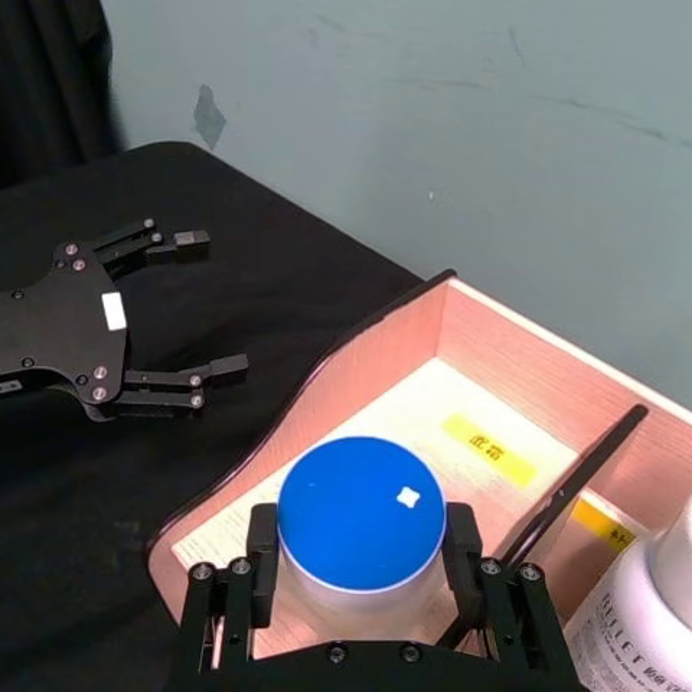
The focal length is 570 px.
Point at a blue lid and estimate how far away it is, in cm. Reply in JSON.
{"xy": [359, 503], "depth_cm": 15.4}
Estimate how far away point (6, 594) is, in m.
0.306
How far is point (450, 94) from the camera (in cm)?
40.8
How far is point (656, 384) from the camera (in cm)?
39.5
